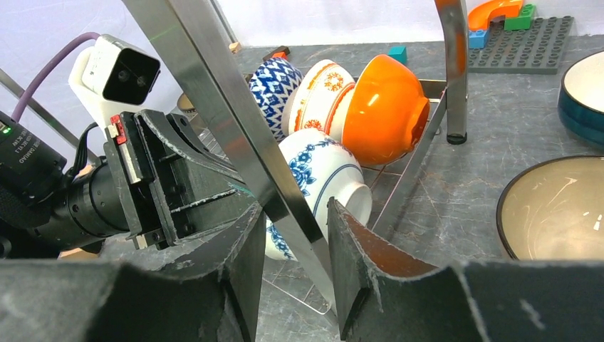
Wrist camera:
In order to be centred horizontally, the blue bowl at (582, 89) would have to be shifted to the left.
The displacement taking the orange bowl at (389, 110) to the blue bowl at (582, 89), expressed in the camera's left/right, up/down and forward/back, is 20.1 centimeters right, 2.7 centimeters up and 2.9 centimeters forward.
Keeping the gripper fixed, to line up with it the blue-patterned bowl at (276, 81) would have to be pushed in this view to the right.
